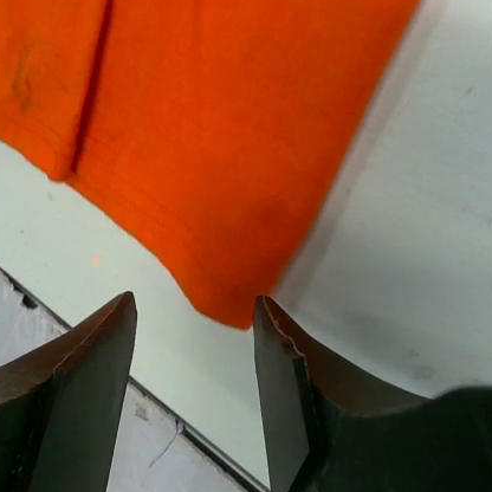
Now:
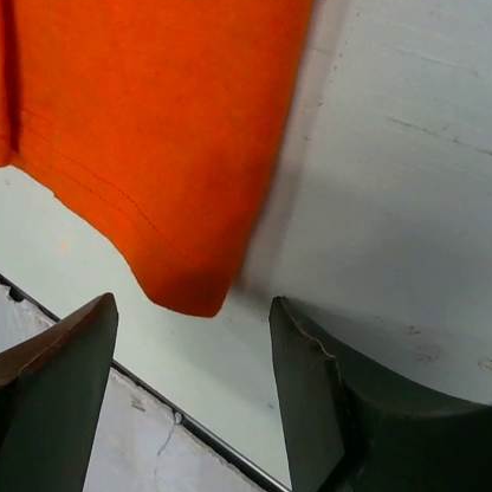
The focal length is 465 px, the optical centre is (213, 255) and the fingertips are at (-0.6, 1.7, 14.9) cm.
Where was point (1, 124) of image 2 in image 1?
[70, 147]
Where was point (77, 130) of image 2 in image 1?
[143, 161]
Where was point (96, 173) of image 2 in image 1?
[155, 199]
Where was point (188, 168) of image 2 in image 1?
[245, 204]
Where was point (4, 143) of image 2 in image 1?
[66, 163]
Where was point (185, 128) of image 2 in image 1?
[246, 173]
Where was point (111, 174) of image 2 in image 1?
[171, 201]
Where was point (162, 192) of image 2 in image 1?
[221, 221]
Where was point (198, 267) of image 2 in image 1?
[242, 286]
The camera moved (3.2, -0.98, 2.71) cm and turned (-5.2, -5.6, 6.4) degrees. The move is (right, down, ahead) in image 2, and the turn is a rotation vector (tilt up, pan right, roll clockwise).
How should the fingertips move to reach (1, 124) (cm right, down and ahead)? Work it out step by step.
Same point in image 1: (70, 147)
Lens distortion: small
Corrected for the turn = (70, 147) rotated by (5.2, 5.6, -6.4) degrees = (102, 119)
Parallax in x = 102 - 1 = 101 px
Pixels from centre = 102 - 213 = -111 px
Depth = (focal length * move right - pixels from centre * move ahead) / parallax = (465 * 3.2 - (-111) * 2.71) / 101 = (1488 - (-300.81)) / 101 = 1788.81 / 101 = 17.7 cm
Right of the camera = (x - centre x) * depth / focal length = (1 - 213) * 17.7 / 465 = -8.1 cm
Down from the camera = (y - centre y) * depth / focal length = (124 - 255) * 17.7 / 465 = -5.0 cm
From the fingertips = (right, down, depth) - fingertips = (-8.1, -5.0, 17.7) - (-0.6, 1.7, 14.9) = (-7.5, -6.7, 2.8) cm
Between the fingers? no
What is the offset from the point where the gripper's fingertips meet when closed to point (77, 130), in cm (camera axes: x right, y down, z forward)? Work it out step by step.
Same point in image 1: (143, 161)
Lens distortion: small
Corrected for the turn = (143, 161) rotated by (5.2, 5.6, -6.4) degrees = (175, 124)
Parallax in x = 175 - 77 = 98 px
Pixels from centre = 175 - 213 = -38 px
Depth = (focal length * move right - pixels from centre * move ahead) / parallax = (465 * 3.2 - (-38) * 2.71) / 98 = (1488 - (-102.98)) / 98 = 1590.98 / 98 = 16.2 cm
Right of the camera = (x - centre x) * depth / focal length = (77 - 213) * 16.2 / 465 = -4.7 cm
Down from the camera = (y - centre y) * depth / focal length = (130 - 255) * 16.2 / 465 = -4.4 cm
From the fingertips = (right, down, depth) - fingertips = (-4.7, -4.4, 16.2) - (-0.6, 1.7, 14.9) = (-4.1, -6.1, 1.3) cm
Between the fingers? no
